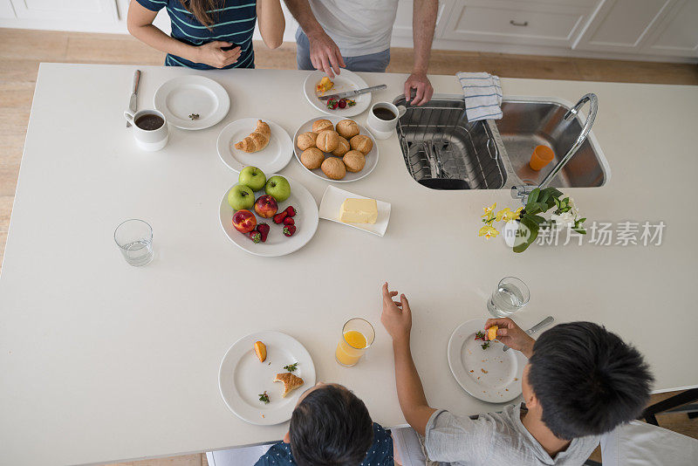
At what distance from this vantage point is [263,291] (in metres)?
1.35

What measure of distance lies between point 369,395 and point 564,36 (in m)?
3.15

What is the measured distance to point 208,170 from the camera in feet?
4.96

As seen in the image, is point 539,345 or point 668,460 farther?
point 668,460

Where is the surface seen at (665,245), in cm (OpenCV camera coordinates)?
(111, 4, 168)

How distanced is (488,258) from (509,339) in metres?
0.29

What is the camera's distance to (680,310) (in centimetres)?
155

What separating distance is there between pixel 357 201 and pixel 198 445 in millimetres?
782

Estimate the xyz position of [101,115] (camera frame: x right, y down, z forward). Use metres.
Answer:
(-0.80, -0.38, 1.54)

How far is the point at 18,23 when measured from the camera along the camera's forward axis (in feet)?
9.17

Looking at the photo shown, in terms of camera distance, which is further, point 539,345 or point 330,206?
point 330,206

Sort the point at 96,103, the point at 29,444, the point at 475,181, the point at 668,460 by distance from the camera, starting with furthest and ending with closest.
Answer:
the point at 475,181
the point at 96,103
the point at 668,460
the point at 29,444

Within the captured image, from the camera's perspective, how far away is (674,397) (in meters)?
1.79

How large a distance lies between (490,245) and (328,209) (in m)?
0.54

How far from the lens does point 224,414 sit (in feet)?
3.81

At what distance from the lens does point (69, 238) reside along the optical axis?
1.32 metres

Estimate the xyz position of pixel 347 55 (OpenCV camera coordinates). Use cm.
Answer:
(-1, -77, 207)

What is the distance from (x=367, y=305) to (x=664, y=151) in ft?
4.65

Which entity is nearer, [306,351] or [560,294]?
[306,351]

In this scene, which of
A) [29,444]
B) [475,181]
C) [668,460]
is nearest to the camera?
[29,444]

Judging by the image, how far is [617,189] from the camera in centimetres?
178

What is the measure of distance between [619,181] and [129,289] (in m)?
1.72

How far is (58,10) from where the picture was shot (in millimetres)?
2719
